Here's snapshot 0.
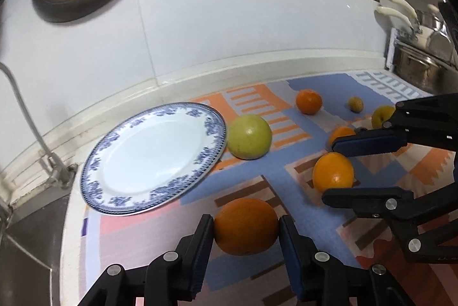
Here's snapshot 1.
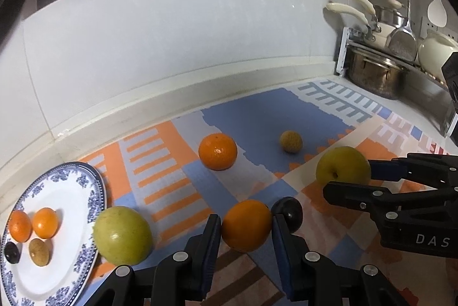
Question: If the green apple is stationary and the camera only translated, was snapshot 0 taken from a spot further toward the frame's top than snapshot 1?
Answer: no

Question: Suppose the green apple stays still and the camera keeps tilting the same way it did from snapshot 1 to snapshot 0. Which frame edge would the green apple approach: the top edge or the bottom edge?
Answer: the top edge

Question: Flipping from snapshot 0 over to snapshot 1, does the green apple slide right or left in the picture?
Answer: left

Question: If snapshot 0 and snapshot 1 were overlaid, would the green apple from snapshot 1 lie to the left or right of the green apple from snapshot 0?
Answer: left

